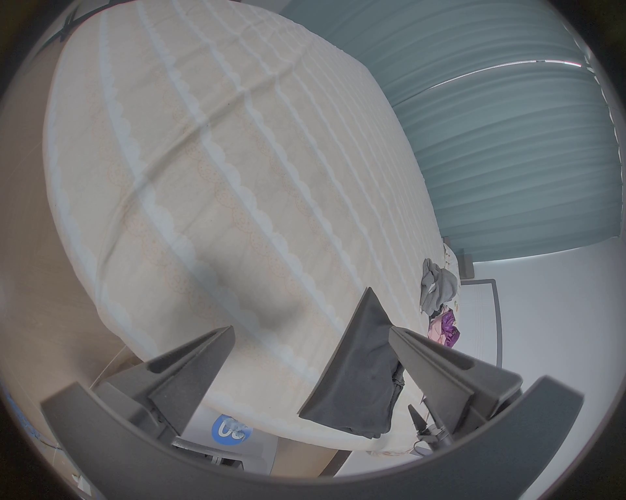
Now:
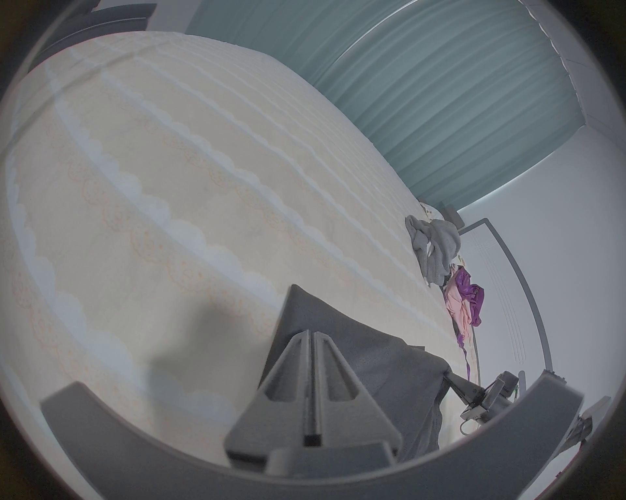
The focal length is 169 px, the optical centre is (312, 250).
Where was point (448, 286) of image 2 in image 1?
[435, 319]
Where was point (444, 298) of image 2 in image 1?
[429, 326]
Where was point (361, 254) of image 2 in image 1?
[393, 279]
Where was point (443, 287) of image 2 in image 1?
[431, 318]
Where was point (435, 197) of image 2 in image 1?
[459, 242]
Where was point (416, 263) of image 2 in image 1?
[418, 294]
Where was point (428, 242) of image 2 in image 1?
[433, 283]
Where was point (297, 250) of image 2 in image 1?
[372, 272]
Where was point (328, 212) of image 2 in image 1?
[386, 253]
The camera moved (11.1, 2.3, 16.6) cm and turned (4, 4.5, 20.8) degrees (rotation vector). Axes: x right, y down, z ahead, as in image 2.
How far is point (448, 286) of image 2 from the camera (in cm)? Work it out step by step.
Match in image 1: (435, 319)
Lens distortion: too large to triangulate
Estimated depth ~ 47.8 cm
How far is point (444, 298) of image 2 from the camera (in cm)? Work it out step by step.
Match in image 1: (429, 326)
Lens distortion: too large to triangulate
Estimated depth ~ 46.7 cm
